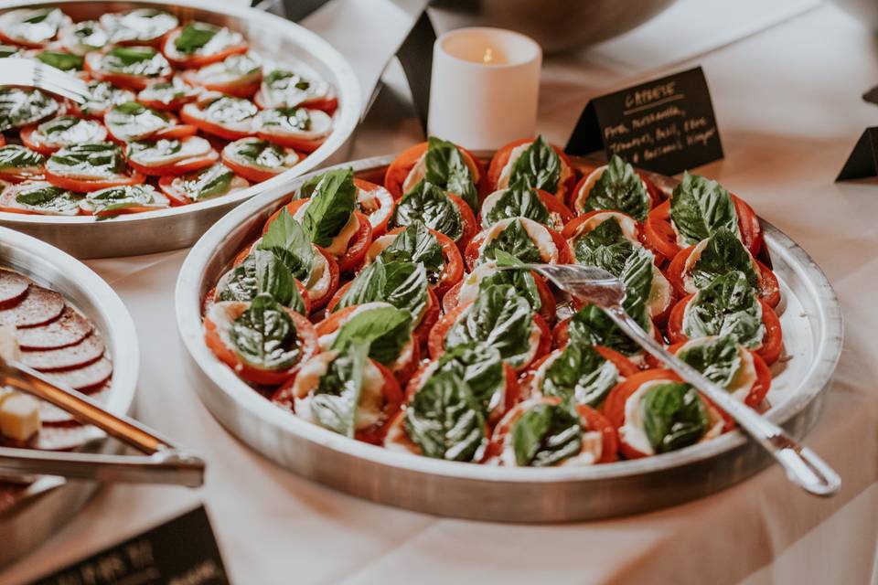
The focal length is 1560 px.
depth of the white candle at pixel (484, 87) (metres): 1.211
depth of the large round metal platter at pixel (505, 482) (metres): 0.854
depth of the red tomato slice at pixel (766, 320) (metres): 1.005
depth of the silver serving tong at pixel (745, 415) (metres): 0.887
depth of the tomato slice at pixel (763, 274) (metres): 1.074
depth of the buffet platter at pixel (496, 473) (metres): 0.857
